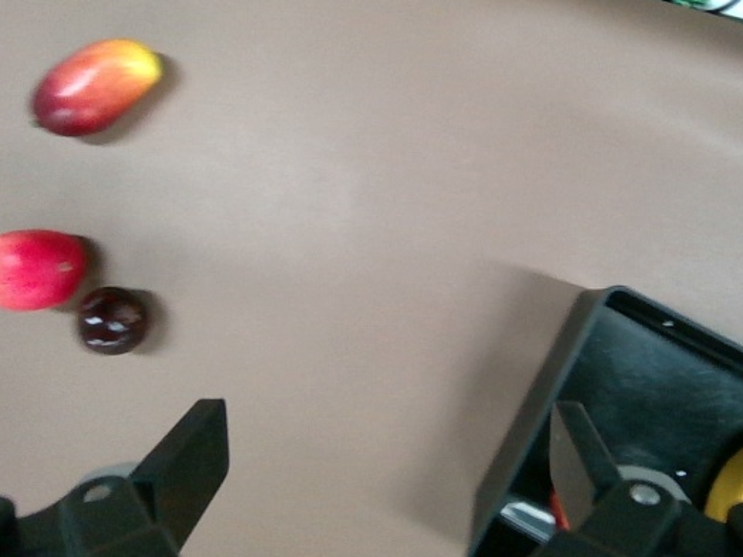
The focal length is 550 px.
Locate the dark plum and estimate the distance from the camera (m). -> x=114, y=320, 0.474 meters
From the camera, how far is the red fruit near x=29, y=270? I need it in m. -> about 0.464 meters
